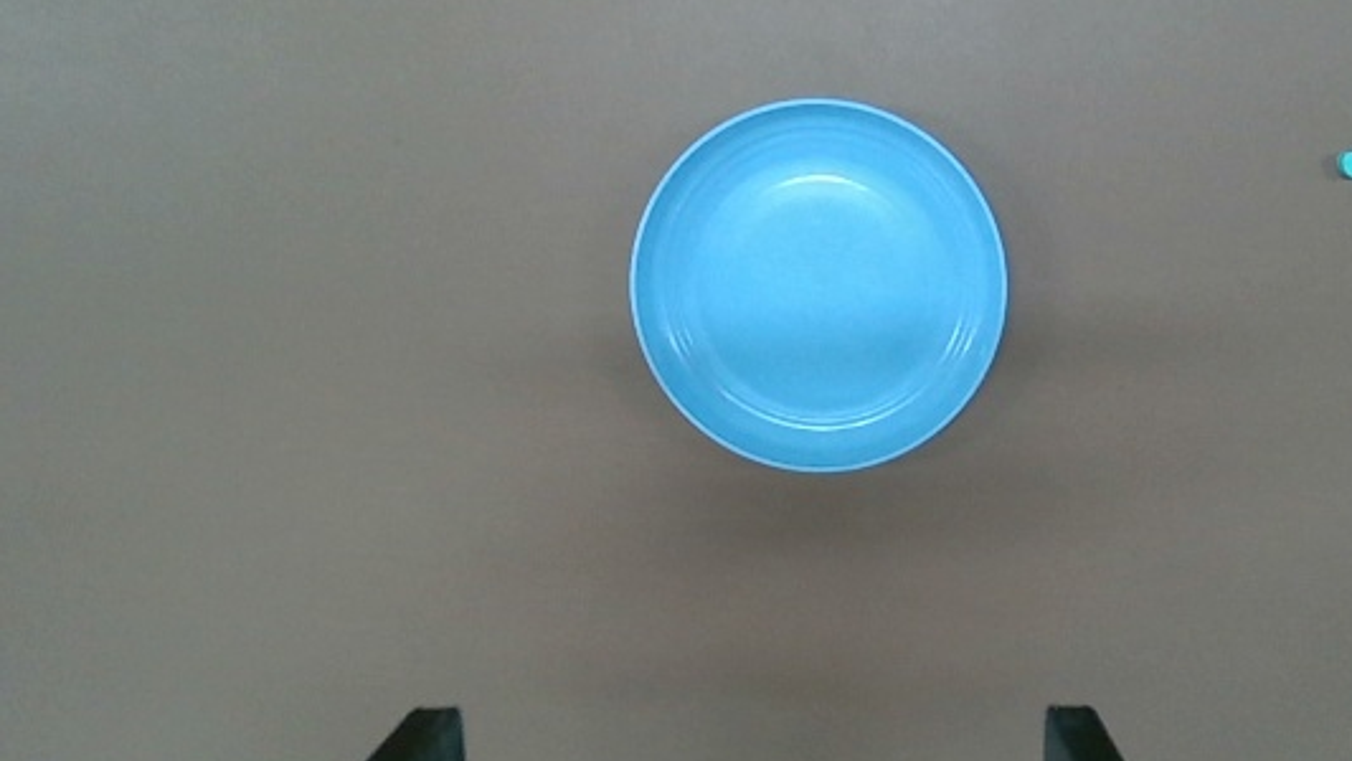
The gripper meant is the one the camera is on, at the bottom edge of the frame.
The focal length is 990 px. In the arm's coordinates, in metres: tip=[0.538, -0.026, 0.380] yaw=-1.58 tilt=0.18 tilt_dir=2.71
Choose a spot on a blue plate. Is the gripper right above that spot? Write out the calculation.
Blue plate: pixel (820, 280)
Going straight down, the gripper lands at: (852, 292)
Gap right in the image ≈ -0.017 m
Gap up in the image ≈ 0.007 m
Image right, in the arm's axes = (cos(yaw), sin(yaw)) = (cos(-1.58), sin(-1.58)) = (-0.009, -1.000)
Image up, in the arm's axes = (-sin(yaw), cos(yaw)) = (1.000, -0.009)
Move = gap right × image right + gap up × image up = -0.017 × (-0.009, -1.000) + 0.007 × (1.000, -0.009) = (0.007, 0.017) m
Target = tip + move = (0.538, -0.026) + (0.007, 0.017) = (0.545, -0.009) m
Length of the move = √(0.007² + 0.017²) = 0.018 m
Lined up (within 0.02 m)? 0.018 < 0.02, so yes
